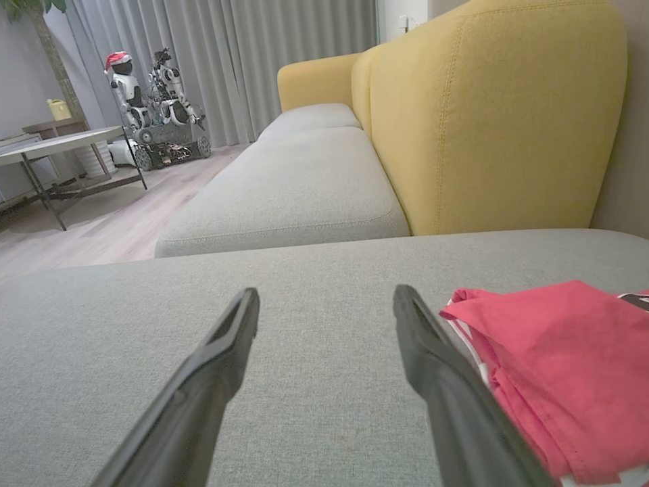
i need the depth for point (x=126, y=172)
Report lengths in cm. roughly 317.9 cm
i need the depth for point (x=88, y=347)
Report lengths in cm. roughly 34.1 cm
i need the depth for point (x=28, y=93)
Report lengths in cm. roughly 278.2 cm
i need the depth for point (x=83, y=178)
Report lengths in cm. roughly 319.4 cm
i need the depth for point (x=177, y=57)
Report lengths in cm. roughly 348.8 cm
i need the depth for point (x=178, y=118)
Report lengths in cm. roughly 328.4 cm
